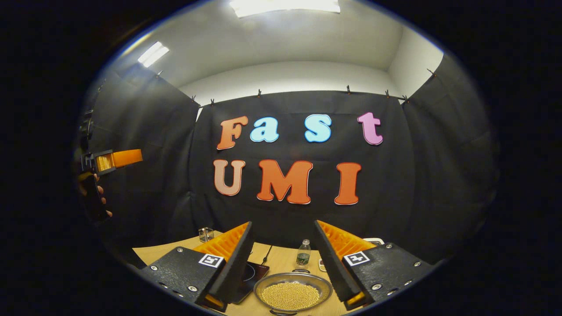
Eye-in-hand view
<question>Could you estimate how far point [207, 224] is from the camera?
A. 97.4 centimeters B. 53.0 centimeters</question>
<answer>A.</answer>
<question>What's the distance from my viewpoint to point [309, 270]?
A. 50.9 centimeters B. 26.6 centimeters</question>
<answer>A.</answer>
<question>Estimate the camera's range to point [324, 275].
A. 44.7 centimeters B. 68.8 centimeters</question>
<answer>A.</answer>
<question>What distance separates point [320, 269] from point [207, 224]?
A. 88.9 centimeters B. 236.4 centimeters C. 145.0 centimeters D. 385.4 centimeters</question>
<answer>A.</answer>
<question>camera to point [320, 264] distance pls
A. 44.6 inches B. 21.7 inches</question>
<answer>B.</answer>
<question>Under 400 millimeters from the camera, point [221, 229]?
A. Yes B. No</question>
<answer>B.</answer>
